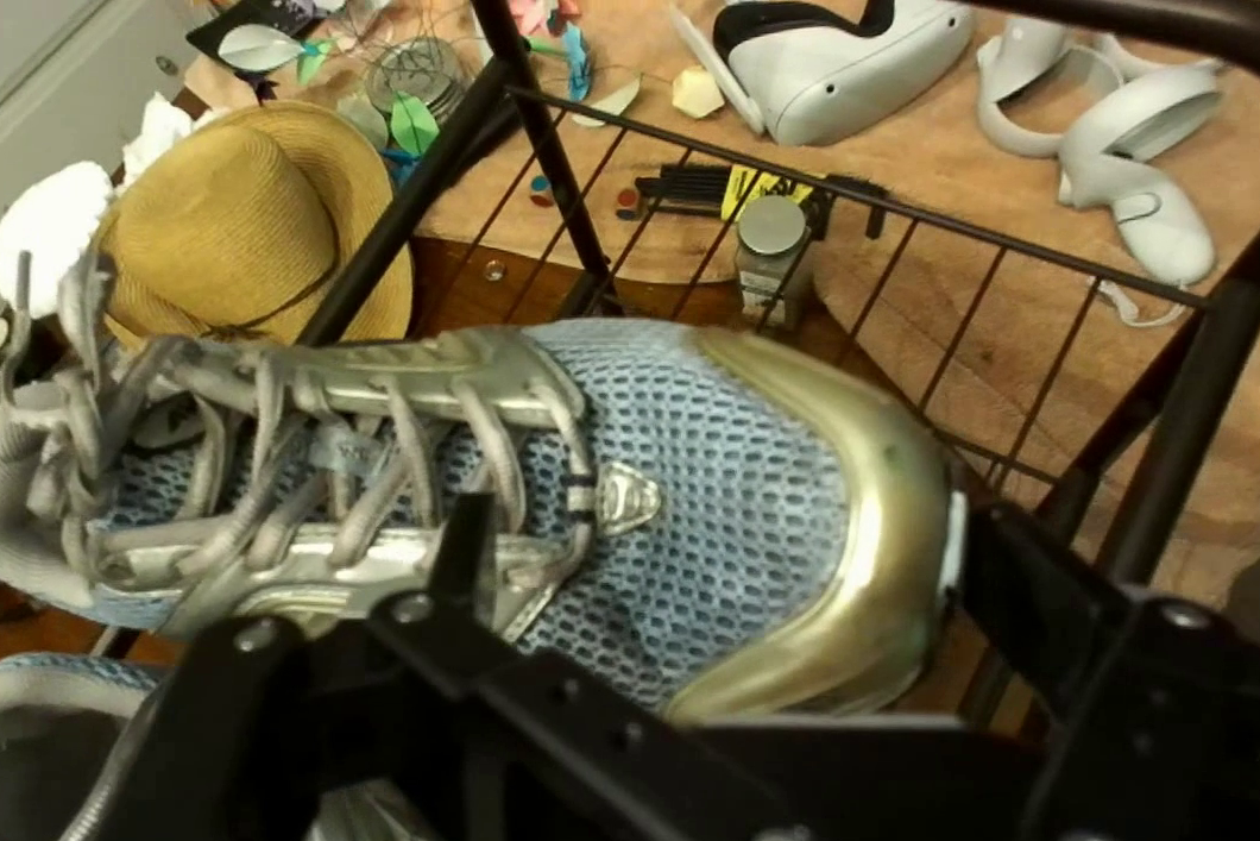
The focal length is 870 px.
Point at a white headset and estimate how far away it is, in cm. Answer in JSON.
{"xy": [864, 70], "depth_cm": 60.4}
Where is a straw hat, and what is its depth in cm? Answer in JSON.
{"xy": [235, 227], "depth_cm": 66.2}
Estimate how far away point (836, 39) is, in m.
0.61
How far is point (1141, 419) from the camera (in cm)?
35.1
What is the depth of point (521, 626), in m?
0.17
